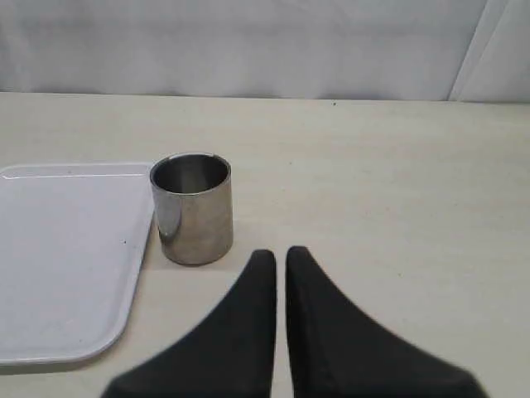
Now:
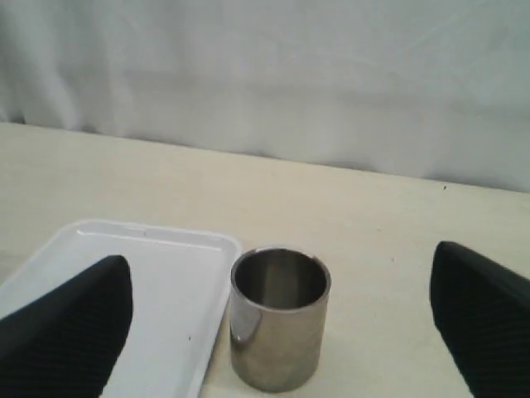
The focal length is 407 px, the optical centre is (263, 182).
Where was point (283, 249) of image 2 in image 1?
[190, 155]
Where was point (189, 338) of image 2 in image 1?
[124, 241]
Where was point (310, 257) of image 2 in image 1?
[212, 156]
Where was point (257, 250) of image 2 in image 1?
[170, 158]
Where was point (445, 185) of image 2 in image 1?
[335, 102]
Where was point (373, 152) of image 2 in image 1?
[273, 81]
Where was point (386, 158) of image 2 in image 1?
[285, 85]
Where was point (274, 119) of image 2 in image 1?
[179, 58]
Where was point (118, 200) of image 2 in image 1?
[36, 147]
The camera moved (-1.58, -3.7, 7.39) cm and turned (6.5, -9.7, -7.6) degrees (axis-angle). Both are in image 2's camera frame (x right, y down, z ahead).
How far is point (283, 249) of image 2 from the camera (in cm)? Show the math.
In image 1: (190, 155)
Lens distortion: small
With the camera's turn undone = (190, 155) rotated by (-6.5, 9.7, 7.6) degrees = (261, 197)
Disparity in y = 197 − 249 = -52 px
Pixels from centre = 197 − 182 = 15 px
Depth = (focal length × move down − pixels from centre × move ahead) ÷ disparity = (407 × (-3.7) − 15 × 7.39) ÷ (-52) = (-1505.9 − 110.85) ÷ (-52) = -1616.75 ÷ (-52) = 31.1 cm
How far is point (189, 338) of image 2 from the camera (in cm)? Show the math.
In image 1: (124, 241)
Lens distortion: small
With the camera's turn undone = (124, 241) rotated by (-6.5, 9.7, 7.6) degrees = (186, 271)
Disparity in y = 271 − 338 = -67 px
Pixels from centre = 271 − 182 = 89 px
Depth = (focal length × move down − pixels from centre × move ahead) ÷ disparity = (407 × (-3.7) − 89 × 7.39) ÷ (-67) = (-1505.9 − 657.71) ÷ (-67) = -2163.61 ÷ (-67) = 32.3 cm
